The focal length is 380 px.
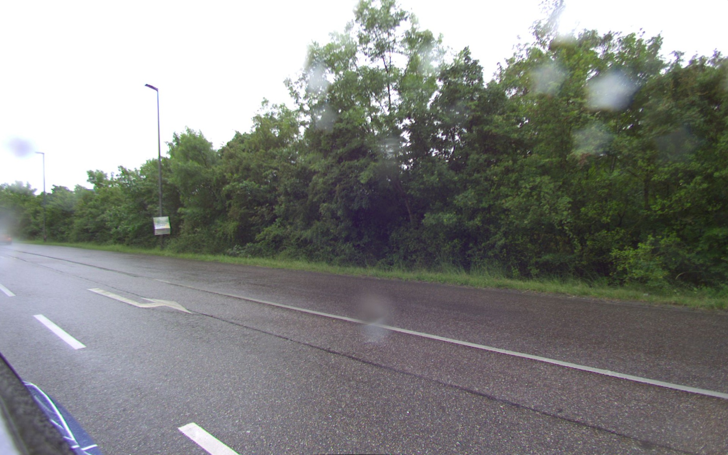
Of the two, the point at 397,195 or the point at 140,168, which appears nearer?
the point at 397,195

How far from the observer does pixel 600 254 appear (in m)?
9.46

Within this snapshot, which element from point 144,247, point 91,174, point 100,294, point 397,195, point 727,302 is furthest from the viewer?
point 91,174

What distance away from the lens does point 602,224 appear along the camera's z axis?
9.32 meters

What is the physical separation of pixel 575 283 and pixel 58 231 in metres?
49.9

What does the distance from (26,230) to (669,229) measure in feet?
209

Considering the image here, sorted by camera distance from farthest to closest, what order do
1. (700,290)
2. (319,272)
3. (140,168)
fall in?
(140,168) > (319,272) > (700,290)

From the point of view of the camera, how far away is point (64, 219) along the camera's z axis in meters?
41.8

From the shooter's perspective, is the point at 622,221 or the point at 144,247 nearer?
the point at 622,221

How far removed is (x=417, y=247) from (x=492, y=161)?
140 inches

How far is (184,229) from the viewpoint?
2129 cm

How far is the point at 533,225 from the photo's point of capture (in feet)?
30.9

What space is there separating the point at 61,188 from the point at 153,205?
3515cm

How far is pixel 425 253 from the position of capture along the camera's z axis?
12.0 meters

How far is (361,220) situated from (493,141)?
21.6 feet

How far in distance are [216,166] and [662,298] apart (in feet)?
67.8

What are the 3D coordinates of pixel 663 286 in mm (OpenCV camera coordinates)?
(6196, 1190, 7675)

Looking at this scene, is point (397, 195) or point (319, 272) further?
point (397, 195)

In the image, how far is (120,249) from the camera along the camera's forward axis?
89.4 feet

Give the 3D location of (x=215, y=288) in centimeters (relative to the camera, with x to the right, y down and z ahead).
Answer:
(-367, 155, 970)

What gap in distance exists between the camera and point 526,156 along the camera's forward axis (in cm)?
1140

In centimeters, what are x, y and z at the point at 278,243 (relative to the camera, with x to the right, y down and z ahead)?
(-383, 81, 1813)

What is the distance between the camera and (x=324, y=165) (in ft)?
39.7
